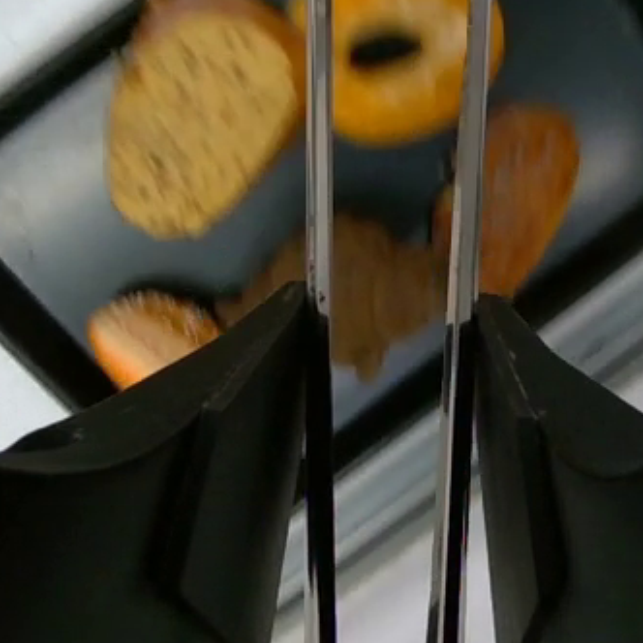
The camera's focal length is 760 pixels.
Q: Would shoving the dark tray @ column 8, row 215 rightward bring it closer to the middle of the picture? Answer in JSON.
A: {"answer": "yes"}
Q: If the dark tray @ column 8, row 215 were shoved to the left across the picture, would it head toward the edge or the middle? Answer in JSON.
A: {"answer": "the edge"}
